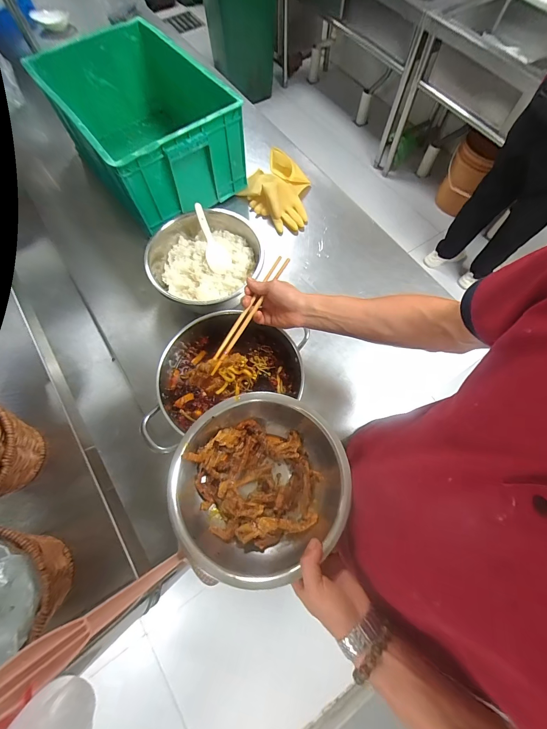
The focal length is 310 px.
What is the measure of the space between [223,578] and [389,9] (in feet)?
9.13

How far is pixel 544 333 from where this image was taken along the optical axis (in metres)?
0.24

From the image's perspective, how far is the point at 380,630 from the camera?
0.35m

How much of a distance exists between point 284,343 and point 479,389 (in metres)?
0.42

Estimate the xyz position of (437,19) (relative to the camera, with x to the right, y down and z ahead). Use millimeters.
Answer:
(970, -2039, 1815)

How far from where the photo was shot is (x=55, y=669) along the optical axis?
182 millimetres

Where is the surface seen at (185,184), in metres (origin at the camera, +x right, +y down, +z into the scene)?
(-0.228, -0.467, 0.797)

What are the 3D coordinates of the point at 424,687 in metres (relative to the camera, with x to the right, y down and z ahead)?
(0.155, 0.332, 0.316)

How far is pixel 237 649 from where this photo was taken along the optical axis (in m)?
1.18

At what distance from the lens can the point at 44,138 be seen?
3.996 ft

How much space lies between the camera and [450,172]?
192.2 cm

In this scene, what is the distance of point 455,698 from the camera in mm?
306

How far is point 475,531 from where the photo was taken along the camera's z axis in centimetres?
23.5

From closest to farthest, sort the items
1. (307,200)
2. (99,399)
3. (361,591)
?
(361,591) → (99,399) → (307,200)

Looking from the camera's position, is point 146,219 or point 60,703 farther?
point 146,219

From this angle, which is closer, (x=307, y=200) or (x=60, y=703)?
(x=60, y=703)

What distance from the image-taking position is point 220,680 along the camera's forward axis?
112.7cm

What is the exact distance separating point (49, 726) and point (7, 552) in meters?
0.17

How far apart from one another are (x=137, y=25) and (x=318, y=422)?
1.25 meters

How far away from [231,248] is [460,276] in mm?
1694

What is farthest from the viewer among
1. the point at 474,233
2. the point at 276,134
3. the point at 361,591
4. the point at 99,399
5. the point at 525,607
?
the point at 474,233

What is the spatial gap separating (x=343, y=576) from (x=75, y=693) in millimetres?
335

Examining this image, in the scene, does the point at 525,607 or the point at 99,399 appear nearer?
the point at 525,607
